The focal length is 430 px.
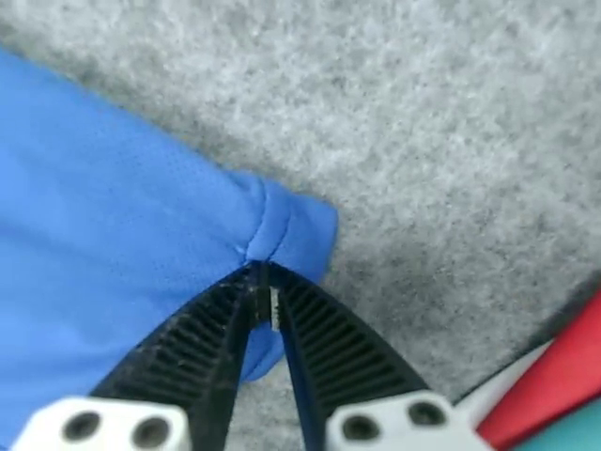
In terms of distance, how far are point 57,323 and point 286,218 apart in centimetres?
6.7

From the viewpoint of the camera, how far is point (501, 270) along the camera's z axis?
121 millimetres

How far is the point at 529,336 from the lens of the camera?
0.130 metres

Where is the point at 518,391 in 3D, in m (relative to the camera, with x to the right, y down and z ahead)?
(0.059, 0.046, 0.114)

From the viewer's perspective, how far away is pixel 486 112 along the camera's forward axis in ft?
0.334

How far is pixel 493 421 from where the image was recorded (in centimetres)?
11.7

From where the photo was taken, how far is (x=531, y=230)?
0.378 feet

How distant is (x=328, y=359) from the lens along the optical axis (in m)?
0.091

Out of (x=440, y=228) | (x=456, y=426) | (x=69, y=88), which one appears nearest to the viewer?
(x=456, y=426)

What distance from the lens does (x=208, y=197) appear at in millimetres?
105

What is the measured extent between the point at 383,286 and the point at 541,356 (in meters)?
0.045

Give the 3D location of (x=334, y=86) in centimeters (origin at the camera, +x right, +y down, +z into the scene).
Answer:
(0.9, -3.1, 10.0)

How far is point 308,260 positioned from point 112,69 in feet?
0.220

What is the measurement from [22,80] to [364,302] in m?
0.102

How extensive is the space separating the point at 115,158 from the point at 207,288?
3.9 cm

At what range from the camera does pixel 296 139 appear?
0.345 feet

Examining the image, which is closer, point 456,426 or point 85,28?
point 456,426

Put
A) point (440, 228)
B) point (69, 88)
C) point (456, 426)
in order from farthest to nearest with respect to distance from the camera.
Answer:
point (440, 228), point (69, 88), point (456, 426)

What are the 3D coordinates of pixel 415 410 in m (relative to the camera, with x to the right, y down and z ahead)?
(0.022, 0.034, 0.077)

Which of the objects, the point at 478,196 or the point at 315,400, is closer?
the point at 315,400

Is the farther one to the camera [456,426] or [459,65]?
[459,65]

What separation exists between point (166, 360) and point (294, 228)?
4.4 centimetres

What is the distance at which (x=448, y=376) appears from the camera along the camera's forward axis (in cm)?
13.7
